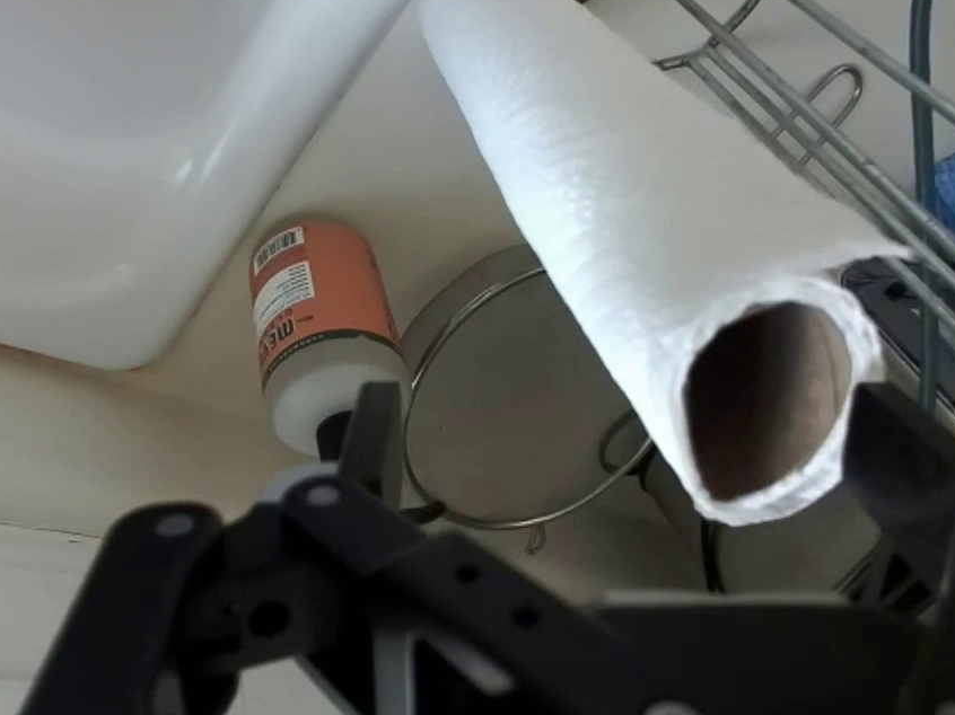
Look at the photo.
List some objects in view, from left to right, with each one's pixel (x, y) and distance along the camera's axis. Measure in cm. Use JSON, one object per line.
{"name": "orange and white bottle", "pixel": [325, 327], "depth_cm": 35.9}
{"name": "round metal sieve", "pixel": [514, 420], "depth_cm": 55.8}

